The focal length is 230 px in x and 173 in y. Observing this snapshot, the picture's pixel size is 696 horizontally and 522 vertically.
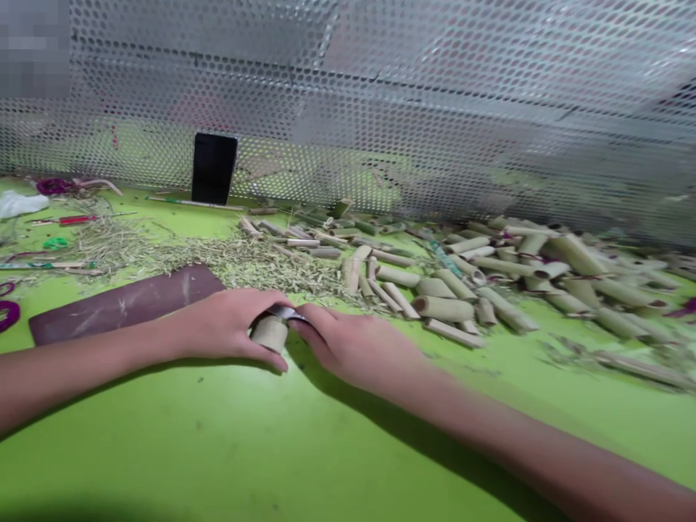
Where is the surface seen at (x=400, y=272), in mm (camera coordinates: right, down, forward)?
(71, 23, 444)

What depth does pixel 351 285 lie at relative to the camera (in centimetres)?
39.1

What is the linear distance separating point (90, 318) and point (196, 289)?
131mm

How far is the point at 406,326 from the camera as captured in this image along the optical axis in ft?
1.263

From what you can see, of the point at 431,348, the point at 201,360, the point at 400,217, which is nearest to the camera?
the point at 201,360

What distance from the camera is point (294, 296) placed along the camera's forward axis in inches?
13.07

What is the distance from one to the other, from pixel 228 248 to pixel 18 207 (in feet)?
1.163

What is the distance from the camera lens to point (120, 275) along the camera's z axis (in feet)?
0.706

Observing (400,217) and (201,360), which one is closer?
(201,360)

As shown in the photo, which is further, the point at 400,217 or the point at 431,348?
the point at 400,217

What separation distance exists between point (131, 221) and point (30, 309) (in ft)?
0.753

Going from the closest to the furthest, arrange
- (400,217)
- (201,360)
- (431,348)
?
(201,360) < (431,348) < (400,217)

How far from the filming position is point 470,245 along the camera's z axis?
580 millimetres

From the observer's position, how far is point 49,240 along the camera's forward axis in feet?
0.593

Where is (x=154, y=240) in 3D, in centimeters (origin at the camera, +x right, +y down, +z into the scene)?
(-29.1, -4.4, 28.4)

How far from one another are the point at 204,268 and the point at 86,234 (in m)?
0.208

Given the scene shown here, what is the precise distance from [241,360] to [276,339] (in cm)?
4.5

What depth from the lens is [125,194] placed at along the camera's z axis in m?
0.324

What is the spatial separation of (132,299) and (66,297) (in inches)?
3.08

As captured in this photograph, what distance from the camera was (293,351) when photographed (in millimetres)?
273

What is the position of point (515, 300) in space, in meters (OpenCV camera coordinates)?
(0.238, 0.083, 0.539)

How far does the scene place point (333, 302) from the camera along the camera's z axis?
0.357 m
